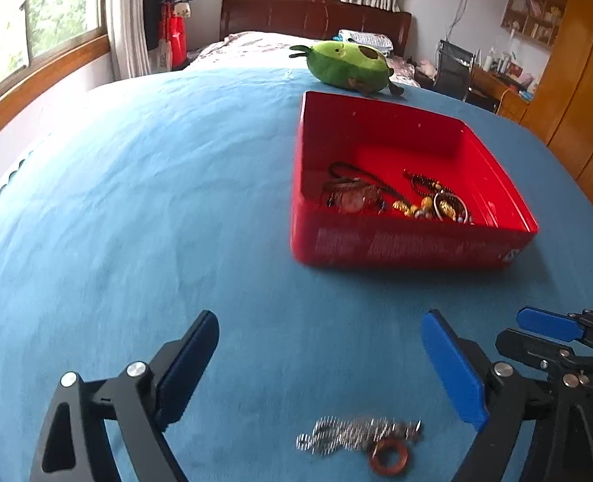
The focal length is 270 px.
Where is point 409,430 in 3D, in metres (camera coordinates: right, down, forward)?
(0.080, 0.140, 0.151)

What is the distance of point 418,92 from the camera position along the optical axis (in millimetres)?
585

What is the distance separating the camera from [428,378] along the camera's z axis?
17.9 centimetres

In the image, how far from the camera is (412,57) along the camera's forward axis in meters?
2.213

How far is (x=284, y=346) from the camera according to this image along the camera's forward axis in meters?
0.193

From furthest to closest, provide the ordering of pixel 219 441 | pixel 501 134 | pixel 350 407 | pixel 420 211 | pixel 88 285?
1. pixel 501 134
2. pixel 420 211
3. pixel 88 285
4. pixel 350 407
5. pixel 219 441

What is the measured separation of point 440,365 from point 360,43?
2.472 meters

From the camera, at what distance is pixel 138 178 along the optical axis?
0.300 m

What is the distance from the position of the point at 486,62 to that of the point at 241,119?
2901 mm

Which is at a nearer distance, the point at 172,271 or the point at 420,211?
the point at 172,271

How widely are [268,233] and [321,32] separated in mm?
2694

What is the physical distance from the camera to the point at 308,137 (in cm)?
36.9

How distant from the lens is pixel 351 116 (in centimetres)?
35.4

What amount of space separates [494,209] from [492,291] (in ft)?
0.380

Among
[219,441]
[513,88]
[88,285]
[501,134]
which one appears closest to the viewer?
[219,441]

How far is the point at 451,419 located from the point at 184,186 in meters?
0.352

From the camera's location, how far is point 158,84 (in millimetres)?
531

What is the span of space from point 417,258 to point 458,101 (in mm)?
670

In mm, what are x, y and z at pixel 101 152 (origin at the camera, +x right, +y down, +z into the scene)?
(-318, -141, 338)

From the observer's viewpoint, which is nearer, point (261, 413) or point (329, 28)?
point (261, 413)

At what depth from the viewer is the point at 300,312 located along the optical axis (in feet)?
0.693

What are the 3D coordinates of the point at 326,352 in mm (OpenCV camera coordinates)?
(21, 84, 192)

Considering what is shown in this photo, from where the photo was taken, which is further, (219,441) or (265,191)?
(265,191)
